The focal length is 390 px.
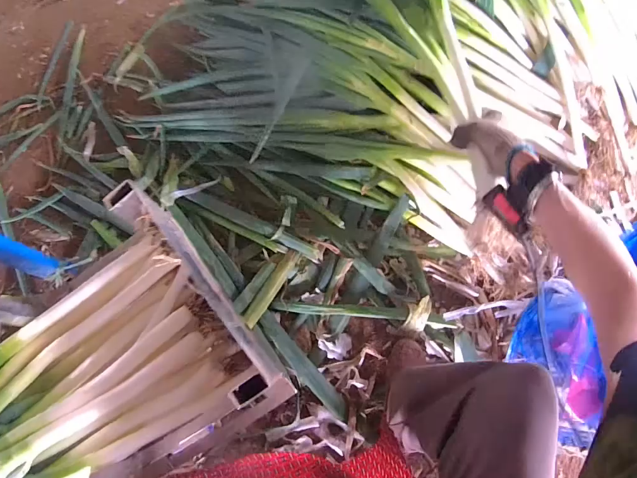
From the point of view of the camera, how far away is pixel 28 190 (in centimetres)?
90.3

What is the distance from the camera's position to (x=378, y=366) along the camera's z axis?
78.7 centimetres

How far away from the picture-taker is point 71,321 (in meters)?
0.463

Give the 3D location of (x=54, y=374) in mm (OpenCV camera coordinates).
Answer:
(-372, 203, 442)

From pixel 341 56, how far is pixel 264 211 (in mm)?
372

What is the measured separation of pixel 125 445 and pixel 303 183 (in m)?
0.637

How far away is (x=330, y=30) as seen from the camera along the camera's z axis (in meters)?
0.685

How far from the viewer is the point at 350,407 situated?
759 mm

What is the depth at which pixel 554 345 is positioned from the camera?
54.6 centimetres

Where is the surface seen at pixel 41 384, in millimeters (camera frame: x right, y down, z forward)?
(-394, 221, 432)

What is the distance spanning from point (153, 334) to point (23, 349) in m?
0.222

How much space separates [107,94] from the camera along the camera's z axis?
98.4 centimetres

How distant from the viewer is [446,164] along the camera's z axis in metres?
0.718

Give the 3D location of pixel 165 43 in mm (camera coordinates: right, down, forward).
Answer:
(-453, -601, 1014)

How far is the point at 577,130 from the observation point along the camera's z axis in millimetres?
579

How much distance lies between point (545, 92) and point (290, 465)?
31.95 inches

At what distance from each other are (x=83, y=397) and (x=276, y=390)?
27.1cm

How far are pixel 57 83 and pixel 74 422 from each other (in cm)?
114.0
